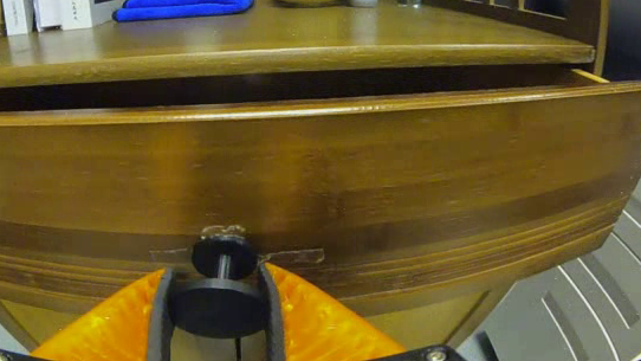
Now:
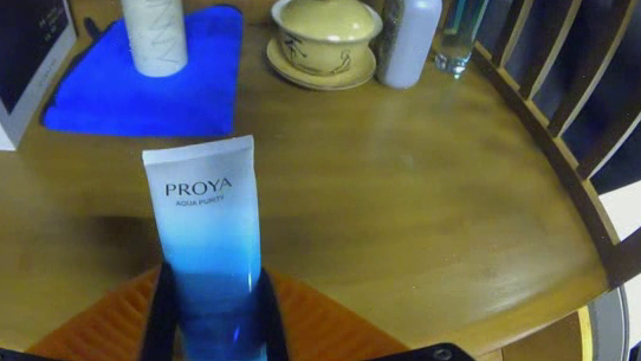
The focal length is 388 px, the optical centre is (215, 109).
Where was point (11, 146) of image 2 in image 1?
[89, 24]
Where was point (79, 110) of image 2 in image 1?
[142, 6]
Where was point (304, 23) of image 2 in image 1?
out of view
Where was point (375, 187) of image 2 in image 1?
[348, 18]
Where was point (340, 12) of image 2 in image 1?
out of view
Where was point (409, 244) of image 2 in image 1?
[378, 26]
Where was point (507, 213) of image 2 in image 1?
[458, 25]
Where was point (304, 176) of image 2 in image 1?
[297, 18]
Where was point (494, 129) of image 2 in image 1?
[442, 14]
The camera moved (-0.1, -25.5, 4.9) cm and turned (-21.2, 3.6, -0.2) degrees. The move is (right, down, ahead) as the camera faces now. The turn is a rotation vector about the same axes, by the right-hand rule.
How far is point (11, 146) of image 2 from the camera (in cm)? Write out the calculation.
In image 1: (89, 24)
Lens distortion: too large to triangulate
Estimated depth: about 25.0 cm
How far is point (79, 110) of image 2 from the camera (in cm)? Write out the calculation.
In image 1: (142, 6)
Lens distortion: too large to triangulate
Estimated depth: about 26.0 cm
